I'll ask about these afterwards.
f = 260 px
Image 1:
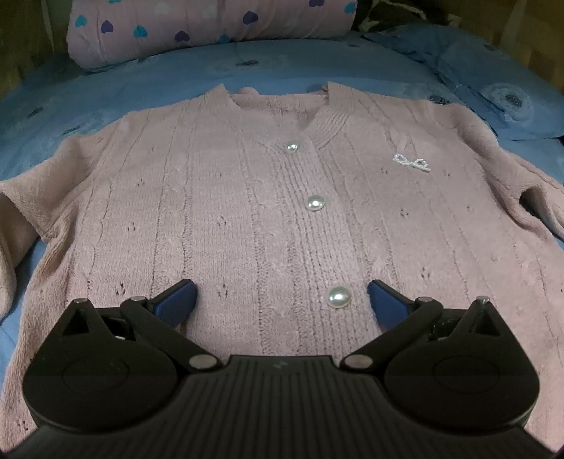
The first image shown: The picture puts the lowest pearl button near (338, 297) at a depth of 13.3 cm.
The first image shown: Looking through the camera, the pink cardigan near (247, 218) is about 17.4 cm away.
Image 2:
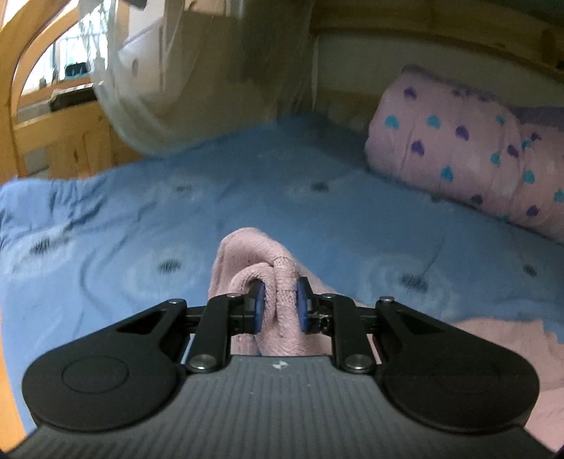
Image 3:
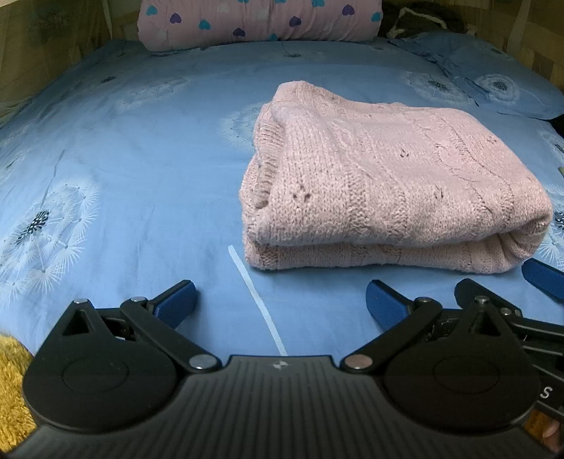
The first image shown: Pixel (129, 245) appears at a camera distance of 16.0 cm.
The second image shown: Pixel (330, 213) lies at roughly 57.5 cm from the camera.
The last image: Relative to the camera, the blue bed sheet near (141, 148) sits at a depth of 28.4 cm.
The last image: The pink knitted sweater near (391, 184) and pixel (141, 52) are 127.3 cm apart.
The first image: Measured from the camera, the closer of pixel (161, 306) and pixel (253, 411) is pixel (253, 411).
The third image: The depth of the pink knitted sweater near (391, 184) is 12.3 cm.
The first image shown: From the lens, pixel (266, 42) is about 59.9 cm away.
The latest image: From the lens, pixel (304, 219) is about 11.6 cm away.
